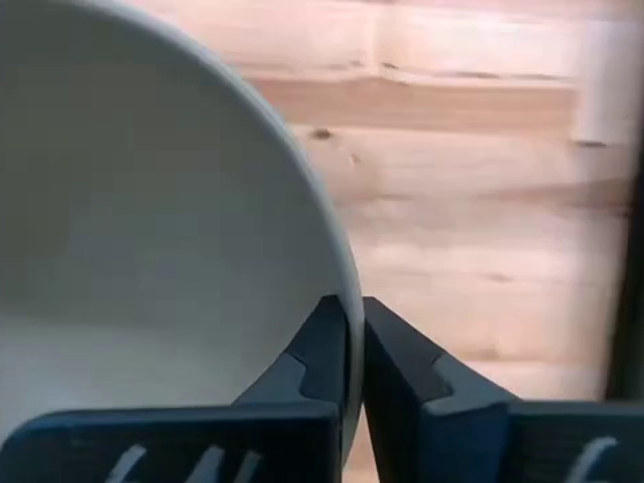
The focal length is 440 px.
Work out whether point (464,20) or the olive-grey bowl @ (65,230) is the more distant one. point (464,20)
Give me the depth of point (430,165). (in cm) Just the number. 16.9
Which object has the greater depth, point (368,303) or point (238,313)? point (238,313)
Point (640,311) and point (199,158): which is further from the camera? point (640,311)
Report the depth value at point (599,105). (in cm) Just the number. 17.0
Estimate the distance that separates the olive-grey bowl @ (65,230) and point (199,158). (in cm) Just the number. 5.5
